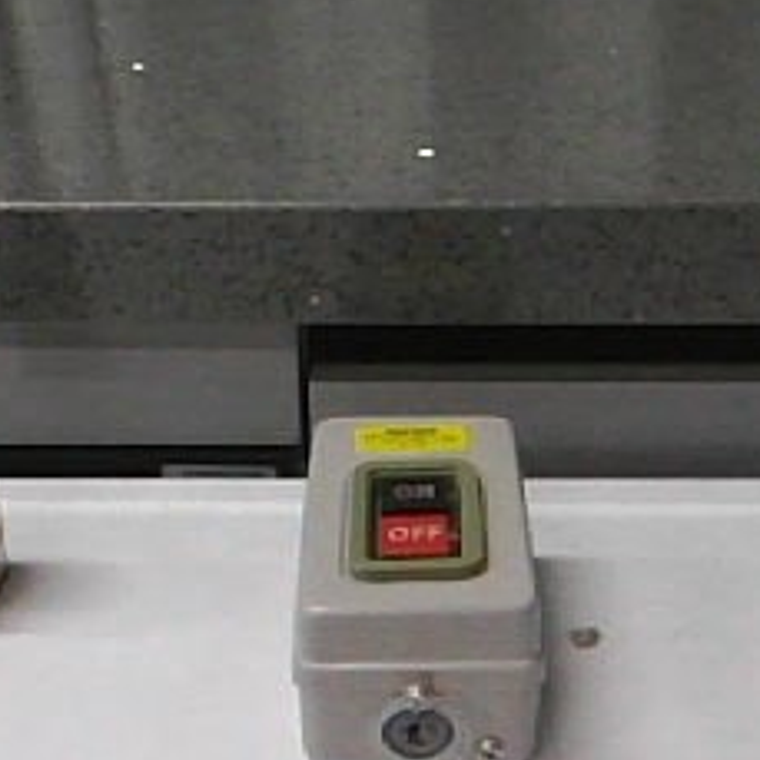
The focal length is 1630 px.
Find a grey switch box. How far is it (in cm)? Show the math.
Location: (419, 618)
Edges: (297, 595), (535, 595)
Size in the image = 535 − 297 = 238 px
Actual size ≈ 5.6 cm
Distance from the camera = focal length × actual size ÷ size in the image = 1630 × 5.6 ÷ 238 = 38.4 cm
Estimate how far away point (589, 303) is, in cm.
49.0
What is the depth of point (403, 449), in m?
0.44
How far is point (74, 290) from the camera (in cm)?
49.9
